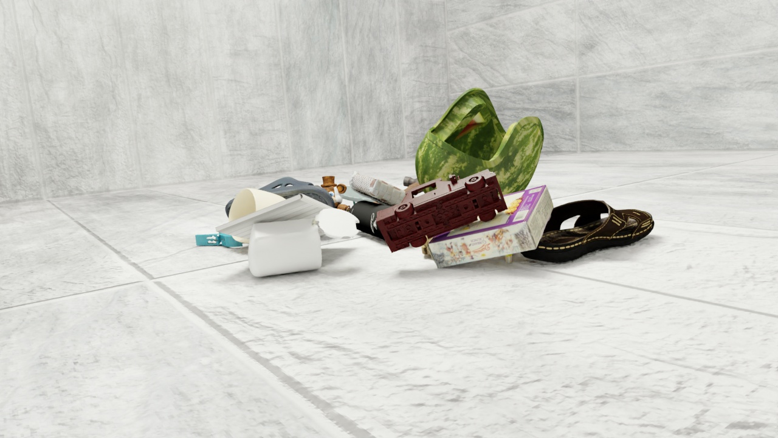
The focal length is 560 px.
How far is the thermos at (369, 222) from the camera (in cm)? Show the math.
Opposite edges: (355, 202), (382, 238)
True span across the line of sight ≈ 8.1 cm
Span in pixels = √((382 − 355)² + (238 − 202)²) = 45 px
Depth = focal length × true span ÷ span in pixels = 560 × 8.1 ÷ 45 = 100.8 cm
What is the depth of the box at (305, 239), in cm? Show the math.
Opposite edges: (248, 254), (358, 231)
True span across the line of sight ≈ 16.4 cm
Span in pixels = √((358 − 248)² + (254 − 231)²) = 112 px
Depth = focal length × true span ÷ span in pixels = 560 × 16.4 ÷ 112 = 82.0 cm
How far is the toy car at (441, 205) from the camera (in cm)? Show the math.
Opposite edges: (379, 231), (499, 185)
True span across the line of sight ≈ 17.8 cm
Span in pixels = √((499 − 379)² + (231 − 185)²) = 129 px
Depth = focal length × true span ÷ span in pixels = 560 × 17.8 ÷ 129 = 77.3 cm
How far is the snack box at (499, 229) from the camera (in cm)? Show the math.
Opposite edges: (427, 247), (551, 212)
True span across the line of sight ≈ 18.5 cm
Span in pixels = √((551 − 427)² + (247 − 212)²) = 129 px
Depth = focal length × true span ÷ span in pixels = 560 × 18.5 ÷ 129 = 80.3 cm
